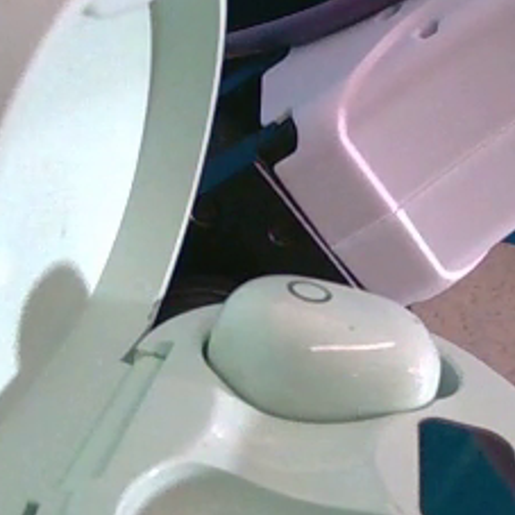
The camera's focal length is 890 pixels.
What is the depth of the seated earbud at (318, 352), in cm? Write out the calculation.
Actual span ~ 2.0 cm
Endpoints: (210, 331), (442, 377)
Span in the image = sqrt((442 - 210)**2 + (377 - 331)**2) = 237 px
Depth = focal length * actual span / span in the image = 890 * 2.0 / 237 = 7.5 cm
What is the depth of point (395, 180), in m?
0.185
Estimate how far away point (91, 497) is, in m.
0.059
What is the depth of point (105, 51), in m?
0.074
